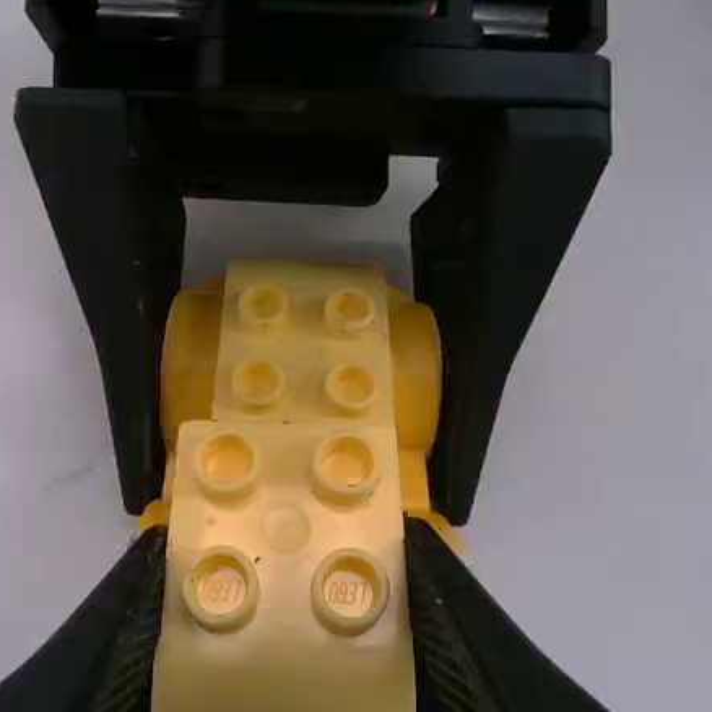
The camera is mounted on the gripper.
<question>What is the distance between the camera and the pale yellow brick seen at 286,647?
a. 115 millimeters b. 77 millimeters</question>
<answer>b.</answer>
